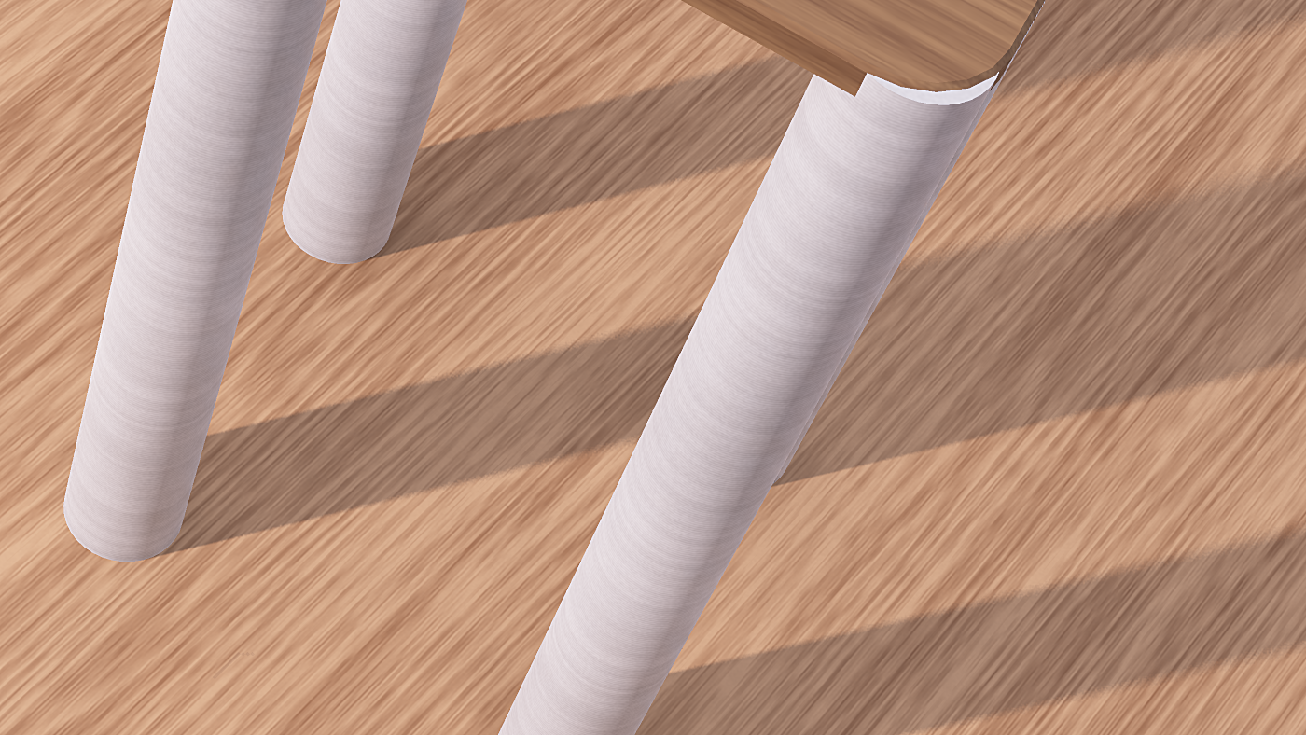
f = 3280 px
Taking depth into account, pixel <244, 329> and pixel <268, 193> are 142 mm apart.
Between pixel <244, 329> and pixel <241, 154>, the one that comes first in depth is pixel <241, 154>.
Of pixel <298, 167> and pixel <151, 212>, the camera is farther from pixel <298, 167>.
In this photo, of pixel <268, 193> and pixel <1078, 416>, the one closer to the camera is pixel <268, 193>.
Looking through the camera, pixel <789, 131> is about 529 mm away.
